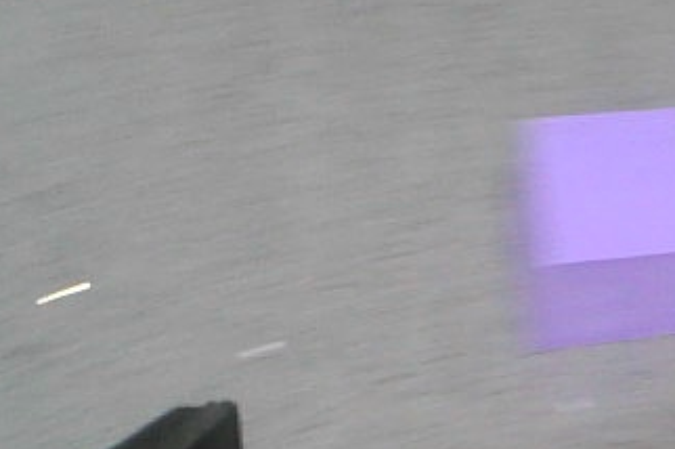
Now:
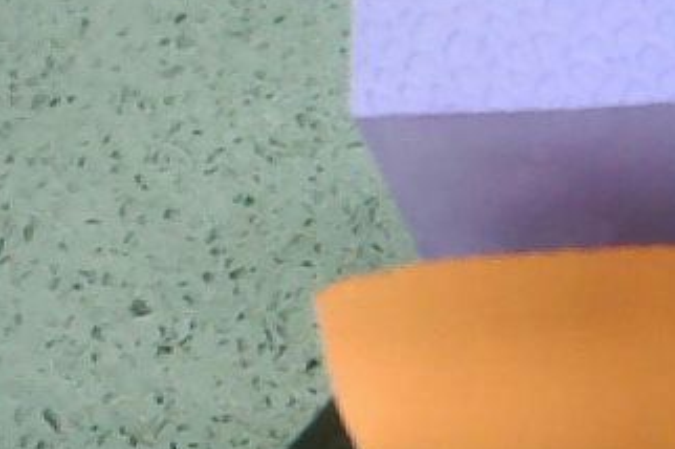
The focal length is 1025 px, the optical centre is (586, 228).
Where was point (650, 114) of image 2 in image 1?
[659, 256]
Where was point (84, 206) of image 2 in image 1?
[368, 333]
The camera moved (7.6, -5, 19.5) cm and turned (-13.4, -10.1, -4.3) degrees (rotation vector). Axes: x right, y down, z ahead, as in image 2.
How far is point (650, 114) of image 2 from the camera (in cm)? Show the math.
Match in image 1: (659, 256)
Lens distortion: small
Corrected for the turn = (659, 256) rotated by (13.4, 10.1, 4.3) degrees = (856, 23)
Parallax in x = 856 - 650 = 206 px
Pixels from centre = 856 - 586 = 270 px
Depth = (focal length * move right - pixels from centre * move ahead) / parallax = (1025 * 7.6 - 270 * 19.5) / 206 = (7790 - 5265) / 206 = 2525 / 206 = 12.3 cm
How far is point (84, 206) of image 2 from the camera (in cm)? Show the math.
Match in image 1: (368, 333)
Lens distortion: small
Corrected for the turn = (368, 333) rotated by (13.4, 10.1, 4.3) degrees = (554, 82)
Parallax in x = 554 - 84 = 470 px
Pixels from centre = 554 - 586 = -32 px
Depth = (focal length * move right - pixels from centre * move ahead) / parallax = (1025 * 7.6 - (-32) * 19.5) / 470 = (7790 - (-624)) / 470 = 8414 / 470 = 17.9 cm
